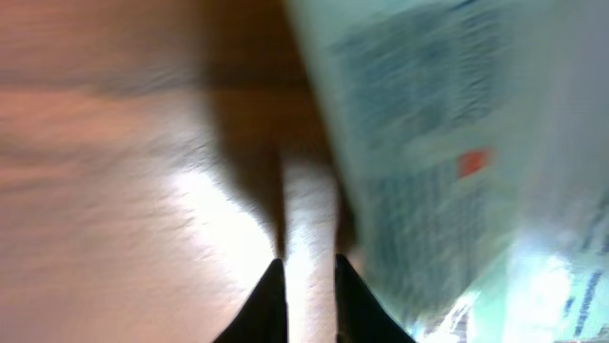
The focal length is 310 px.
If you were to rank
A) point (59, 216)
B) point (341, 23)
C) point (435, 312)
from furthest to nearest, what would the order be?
point (435, 312)
point (59, 216)
point (341, 23)

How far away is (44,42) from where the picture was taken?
67 millimetres

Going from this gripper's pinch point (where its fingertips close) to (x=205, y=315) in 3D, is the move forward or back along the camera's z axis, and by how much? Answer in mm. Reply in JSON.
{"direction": "forward", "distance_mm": 18}

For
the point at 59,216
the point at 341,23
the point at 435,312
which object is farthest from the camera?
the point at 435,312

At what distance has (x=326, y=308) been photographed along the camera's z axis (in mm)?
113

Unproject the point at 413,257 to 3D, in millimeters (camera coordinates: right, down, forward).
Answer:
(36, 28, 99)

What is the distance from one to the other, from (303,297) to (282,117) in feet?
0.220

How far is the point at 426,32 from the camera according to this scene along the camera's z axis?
0.225ft

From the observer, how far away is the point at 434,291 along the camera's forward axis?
0.106m

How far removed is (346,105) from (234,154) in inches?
1.26

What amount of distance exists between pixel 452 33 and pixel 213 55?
0.178 feet

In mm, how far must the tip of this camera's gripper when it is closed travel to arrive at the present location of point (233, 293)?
28

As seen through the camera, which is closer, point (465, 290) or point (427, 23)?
point (427, 23)

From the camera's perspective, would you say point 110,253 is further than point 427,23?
Yes

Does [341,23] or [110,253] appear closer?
[341,23]

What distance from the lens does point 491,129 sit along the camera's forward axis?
0.080 metres

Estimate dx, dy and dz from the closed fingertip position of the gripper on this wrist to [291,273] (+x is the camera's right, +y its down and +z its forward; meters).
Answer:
(-0.003, 0.000, 0.009)

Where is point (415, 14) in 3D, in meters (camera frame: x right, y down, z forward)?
(0.025, -0.035, 0.068)

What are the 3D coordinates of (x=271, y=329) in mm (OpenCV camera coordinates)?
(-6, 32, 62)

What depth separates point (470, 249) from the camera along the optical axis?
0.098 m

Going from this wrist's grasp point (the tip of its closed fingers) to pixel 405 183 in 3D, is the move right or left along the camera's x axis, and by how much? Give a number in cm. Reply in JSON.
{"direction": "right", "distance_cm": 2.9}

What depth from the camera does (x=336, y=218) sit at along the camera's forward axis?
9.3cm

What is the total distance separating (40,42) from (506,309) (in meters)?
0.162

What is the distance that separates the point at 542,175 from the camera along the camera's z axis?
0.087m

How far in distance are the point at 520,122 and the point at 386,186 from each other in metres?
0.038

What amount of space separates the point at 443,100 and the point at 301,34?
3.8 centimetres

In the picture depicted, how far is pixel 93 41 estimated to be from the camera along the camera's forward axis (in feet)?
0.222
